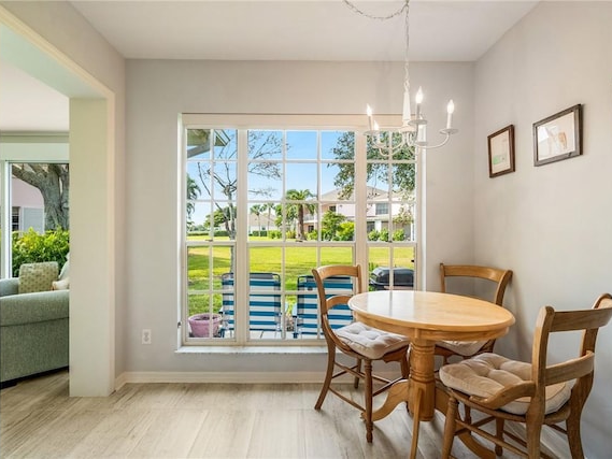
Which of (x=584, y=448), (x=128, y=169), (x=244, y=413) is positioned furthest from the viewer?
(x=128, y=169)

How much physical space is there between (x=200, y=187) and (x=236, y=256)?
64 cm

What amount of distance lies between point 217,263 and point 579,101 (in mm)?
2488

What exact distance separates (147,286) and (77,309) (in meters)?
0.47

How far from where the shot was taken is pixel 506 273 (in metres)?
2.14

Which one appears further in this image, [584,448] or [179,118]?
[179,118]

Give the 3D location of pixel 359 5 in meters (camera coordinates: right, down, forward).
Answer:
(0.31, -1.31, 1.93)

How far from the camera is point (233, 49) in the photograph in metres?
2.38

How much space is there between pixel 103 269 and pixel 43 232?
311 centimetres

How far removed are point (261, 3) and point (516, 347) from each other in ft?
8.68

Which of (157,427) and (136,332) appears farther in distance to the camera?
(136,332)

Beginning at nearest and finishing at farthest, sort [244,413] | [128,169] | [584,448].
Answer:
[584,448]
[244,413]
[128,169]

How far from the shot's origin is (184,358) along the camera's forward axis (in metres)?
2.52

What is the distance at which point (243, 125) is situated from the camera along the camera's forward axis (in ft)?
8.46

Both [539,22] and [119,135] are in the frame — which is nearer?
[539,22]

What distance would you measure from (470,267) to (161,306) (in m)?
2.33

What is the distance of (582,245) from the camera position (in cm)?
164

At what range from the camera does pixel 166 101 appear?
251cm

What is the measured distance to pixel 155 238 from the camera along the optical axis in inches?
98.7

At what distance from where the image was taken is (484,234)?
8.06ft

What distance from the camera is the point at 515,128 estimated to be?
212 cm

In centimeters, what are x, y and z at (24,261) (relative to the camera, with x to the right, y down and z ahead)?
(-379, 43, 430)

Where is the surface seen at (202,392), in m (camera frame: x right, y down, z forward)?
(-0.75, 1.19, 2.36)
